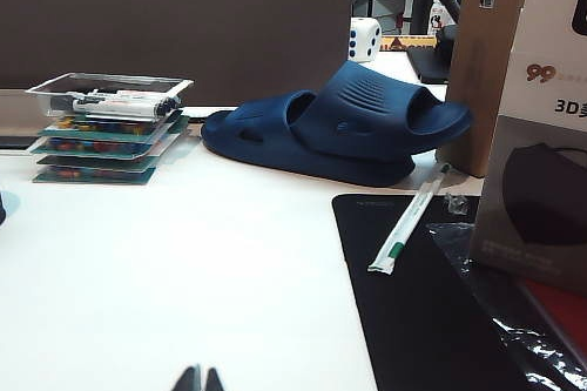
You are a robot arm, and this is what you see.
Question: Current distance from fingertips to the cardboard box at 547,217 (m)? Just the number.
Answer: 0.367

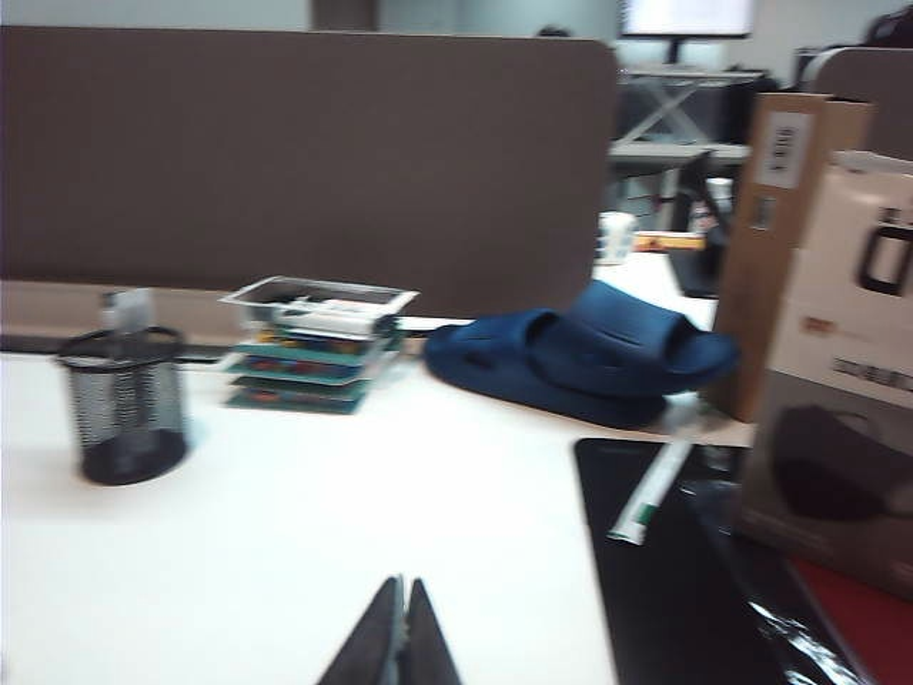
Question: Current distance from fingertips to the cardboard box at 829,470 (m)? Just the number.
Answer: 0.387

